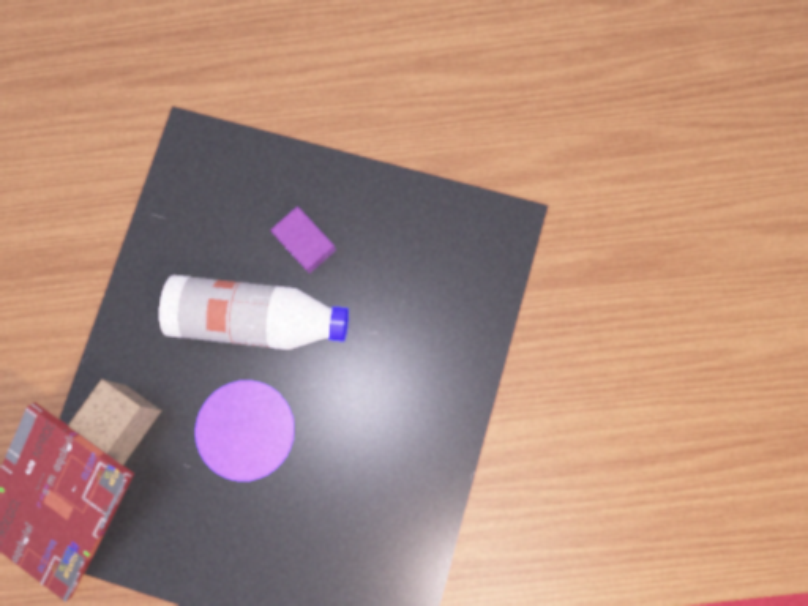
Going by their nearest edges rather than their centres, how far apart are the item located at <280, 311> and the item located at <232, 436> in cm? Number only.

3.5

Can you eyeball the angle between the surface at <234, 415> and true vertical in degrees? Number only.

90

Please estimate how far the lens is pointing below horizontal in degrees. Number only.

79

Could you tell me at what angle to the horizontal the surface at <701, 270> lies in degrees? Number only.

0

